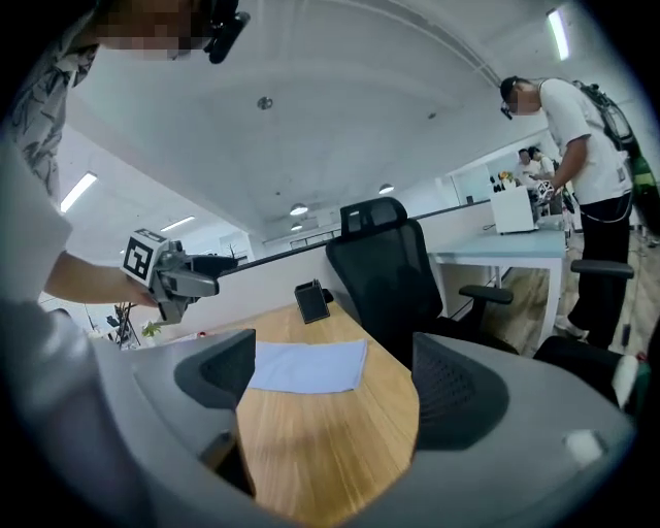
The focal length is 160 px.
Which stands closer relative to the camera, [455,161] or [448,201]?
[455,161]

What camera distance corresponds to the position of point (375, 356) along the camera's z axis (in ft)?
0.852

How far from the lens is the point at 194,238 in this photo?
436.9 centimetres

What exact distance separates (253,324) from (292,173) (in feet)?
15.007

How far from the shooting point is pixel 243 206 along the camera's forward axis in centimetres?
399.3

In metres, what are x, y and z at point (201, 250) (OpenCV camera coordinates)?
(-4.410, -0.292, 4.464)

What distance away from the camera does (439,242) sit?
3.358 feet

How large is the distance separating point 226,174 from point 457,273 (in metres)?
4.159

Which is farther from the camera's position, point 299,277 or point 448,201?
point 448,201

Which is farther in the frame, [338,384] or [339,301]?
[339,301]

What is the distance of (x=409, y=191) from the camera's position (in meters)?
5.204

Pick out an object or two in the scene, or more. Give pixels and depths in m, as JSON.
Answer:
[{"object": "sleeve", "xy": [307, 366], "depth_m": 0.278}]

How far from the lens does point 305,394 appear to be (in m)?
0.209

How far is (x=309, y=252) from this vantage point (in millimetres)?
782

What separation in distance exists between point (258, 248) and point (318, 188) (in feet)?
10.873

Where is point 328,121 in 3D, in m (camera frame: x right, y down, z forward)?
(-0.036, -2.819, 2.588)

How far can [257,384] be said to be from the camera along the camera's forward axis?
0.811 feet

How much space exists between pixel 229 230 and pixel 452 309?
233.04 inches
